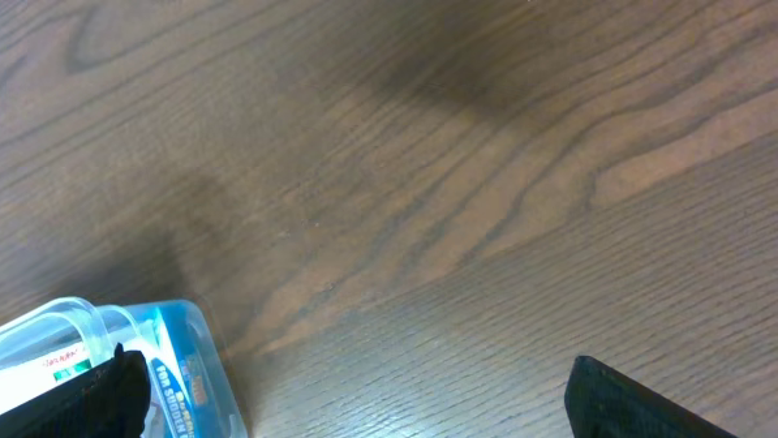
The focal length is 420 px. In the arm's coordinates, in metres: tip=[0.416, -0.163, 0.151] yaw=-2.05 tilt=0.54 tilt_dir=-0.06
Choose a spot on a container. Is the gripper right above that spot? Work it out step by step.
Container: pixel (9, 365)
Spot straight below the gripper: (421, 308)
Offset right in the image ≈ -0.206 m
Offset up in the image ≈ -0.028 m
Image right, in the arm's axes = (cos(yaw), sin(yaw)) = (cos(-2.05), sin(-2.05)) = (-0.461, -0.887)
Image up, in the arm's axes = (-sin(yaw), cos(yaw)) = (0.887, -0.461)
Move = offset right × image right + offset up × image up = -0.206 × (-0.461, -0.887) + (-0.028) × (0.887, -0.461) = (0.070, 0.196) m
Goal = tip + move = (0.416, -0.163) + (0.070, 0.196) = (0.486, 0.033) m
Distance to move = √(0.070² + 0.196²) = 0.208 m
Lined up (within 0.02 m)? 0.208 ≥ 0.02, so no
